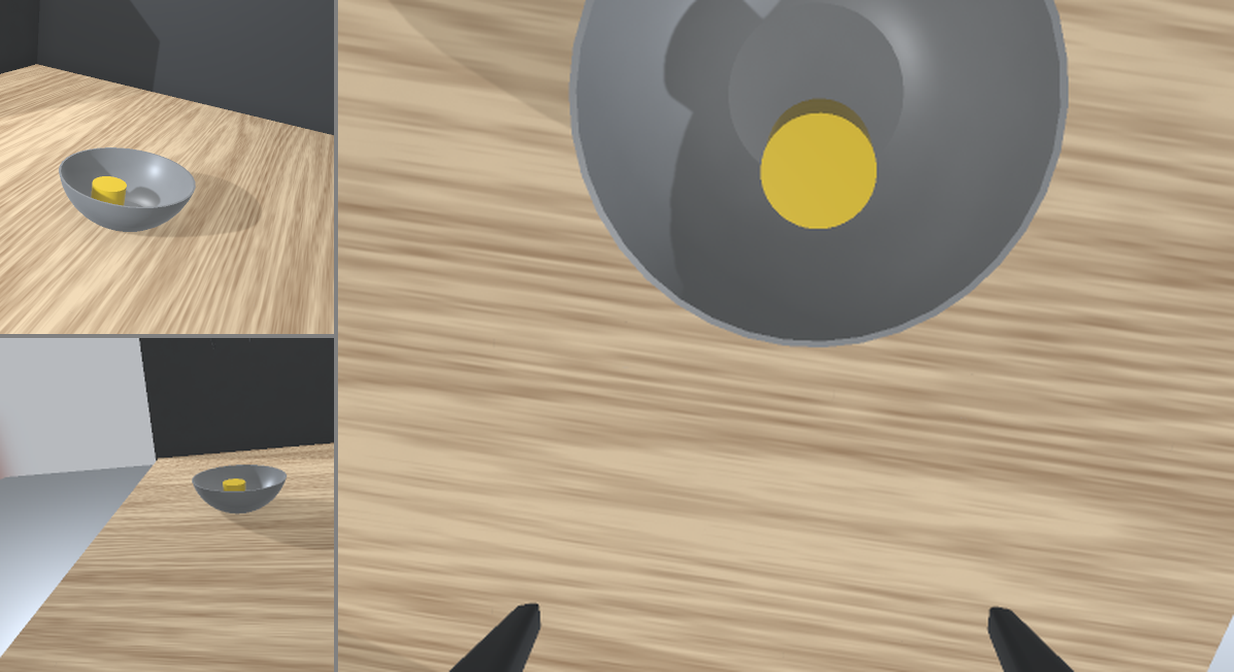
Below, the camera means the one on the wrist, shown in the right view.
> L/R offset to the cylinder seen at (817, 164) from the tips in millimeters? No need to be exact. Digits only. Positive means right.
+22
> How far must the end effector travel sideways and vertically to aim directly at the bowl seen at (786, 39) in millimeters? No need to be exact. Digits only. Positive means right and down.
(+9, -96)
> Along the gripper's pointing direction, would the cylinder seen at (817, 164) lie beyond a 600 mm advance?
no
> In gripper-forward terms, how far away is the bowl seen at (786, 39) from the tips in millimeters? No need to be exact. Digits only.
306
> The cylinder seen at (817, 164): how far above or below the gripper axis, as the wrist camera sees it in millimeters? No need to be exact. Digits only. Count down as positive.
-43
